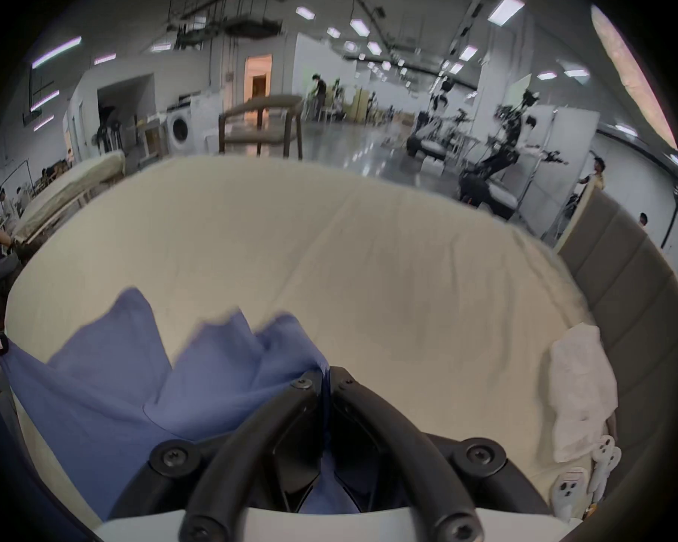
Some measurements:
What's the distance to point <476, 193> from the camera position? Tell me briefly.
182 cm, roughly.
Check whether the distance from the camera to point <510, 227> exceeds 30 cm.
Yes.
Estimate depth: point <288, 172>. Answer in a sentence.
That's 63 cm.
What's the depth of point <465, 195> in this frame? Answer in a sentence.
It's roughly 193 cm from the lens.
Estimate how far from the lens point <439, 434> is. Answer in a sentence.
I'd say 18 cm.
